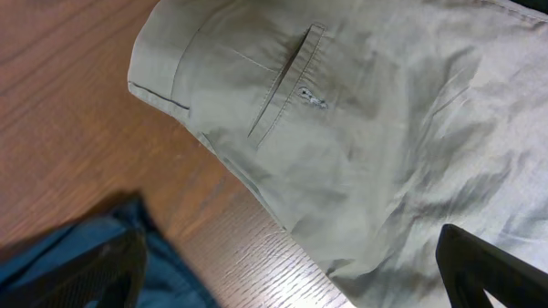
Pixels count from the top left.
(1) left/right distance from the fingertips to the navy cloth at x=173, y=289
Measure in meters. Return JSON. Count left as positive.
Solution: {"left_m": 0.116}
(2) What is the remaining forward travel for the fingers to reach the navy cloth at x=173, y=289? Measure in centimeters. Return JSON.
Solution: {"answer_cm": 13.4}
